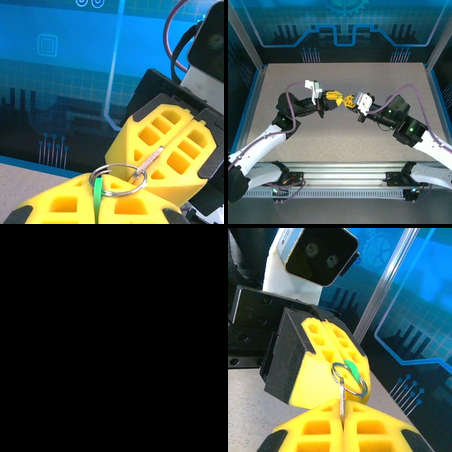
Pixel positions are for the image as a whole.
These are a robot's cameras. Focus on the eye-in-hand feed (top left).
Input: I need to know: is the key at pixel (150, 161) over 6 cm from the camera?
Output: yes
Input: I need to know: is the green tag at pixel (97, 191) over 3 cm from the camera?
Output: yes
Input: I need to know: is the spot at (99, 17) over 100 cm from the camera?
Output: no
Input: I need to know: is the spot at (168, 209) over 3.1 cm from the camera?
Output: yes
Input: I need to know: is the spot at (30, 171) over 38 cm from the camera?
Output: yes
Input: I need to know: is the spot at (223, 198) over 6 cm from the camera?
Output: yes
